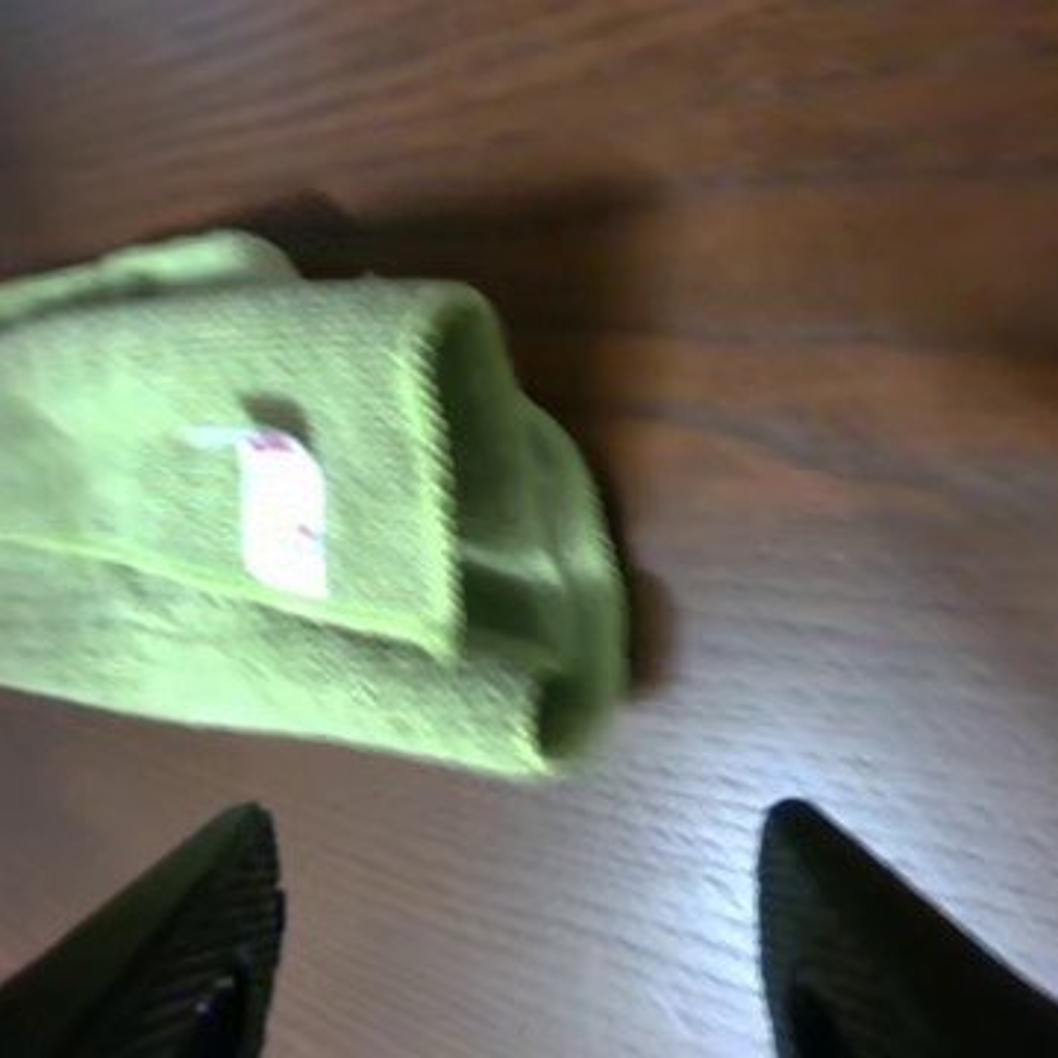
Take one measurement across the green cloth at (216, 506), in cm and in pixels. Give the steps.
Actual size ≈ 11.3 cm
Edge pixels: (182, 722), (258, 243)
Size in the image = √((258 − 182)² + (722 − 243)²) = 485 px
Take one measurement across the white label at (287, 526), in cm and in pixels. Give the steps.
Actual size ≈ 3.5 cm
Edge pixels: (244, 431), (319, 597)
Size in the image = √((319 − 244)² + (597 − 431)²) = 182 px
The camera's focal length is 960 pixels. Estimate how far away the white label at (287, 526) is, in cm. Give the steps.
Depth = focal length × actual size ÷ size in the image = 960 × 3.5 ÷ 182 = 18.5 cm
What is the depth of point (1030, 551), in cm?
13.6
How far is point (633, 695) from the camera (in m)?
0.178
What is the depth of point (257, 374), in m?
0.174
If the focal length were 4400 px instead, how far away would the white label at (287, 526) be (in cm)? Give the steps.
Depth = focal length × actual size ÷ size in the image = 4400 × 3.5 ÷ 182 = 84.6 cm
